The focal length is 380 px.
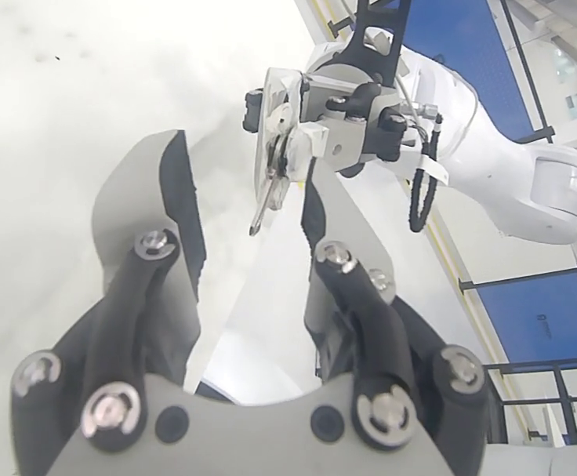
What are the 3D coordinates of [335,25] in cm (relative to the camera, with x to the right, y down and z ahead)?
(38.0, -165.4, 273.7)

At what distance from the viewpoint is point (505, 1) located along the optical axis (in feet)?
7.639

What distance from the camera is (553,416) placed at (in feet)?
8.641

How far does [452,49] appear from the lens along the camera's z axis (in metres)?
2.636

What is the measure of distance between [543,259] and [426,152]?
4.369 metres

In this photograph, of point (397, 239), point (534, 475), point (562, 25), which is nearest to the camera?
point (534, 475)

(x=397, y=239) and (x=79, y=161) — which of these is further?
(x=397, y=239)

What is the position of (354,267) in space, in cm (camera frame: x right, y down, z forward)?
(1.5, 0.7, 9.2)

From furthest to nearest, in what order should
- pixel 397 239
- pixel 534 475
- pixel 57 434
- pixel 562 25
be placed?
pixel 562 25 → pixel 397 239 → pixel 534 475 → pixel 57 434

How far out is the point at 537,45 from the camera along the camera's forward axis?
5186 millimetres

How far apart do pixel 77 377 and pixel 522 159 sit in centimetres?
41.9

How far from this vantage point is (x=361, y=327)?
79mm

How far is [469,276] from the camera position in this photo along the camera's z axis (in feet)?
14.068

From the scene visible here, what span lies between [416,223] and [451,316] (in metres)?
3.777

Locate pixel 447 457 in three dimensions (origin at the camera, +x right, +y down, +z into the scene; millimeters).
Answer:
(27, 37, 72)

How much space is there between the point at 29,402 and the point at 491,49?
10.575ft

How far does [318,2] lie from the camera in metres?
2.659

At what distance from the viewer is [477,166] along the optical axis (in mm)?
356

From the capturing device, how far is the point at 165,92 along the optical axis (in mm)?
268

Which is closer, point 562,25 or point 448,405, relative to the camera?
point 448,405

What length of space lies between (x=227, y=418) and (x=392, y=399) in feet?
0.090

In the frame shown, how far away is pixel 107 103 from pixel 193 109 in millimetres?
86

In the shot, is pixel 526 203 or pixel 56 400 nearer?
pixel 56 400
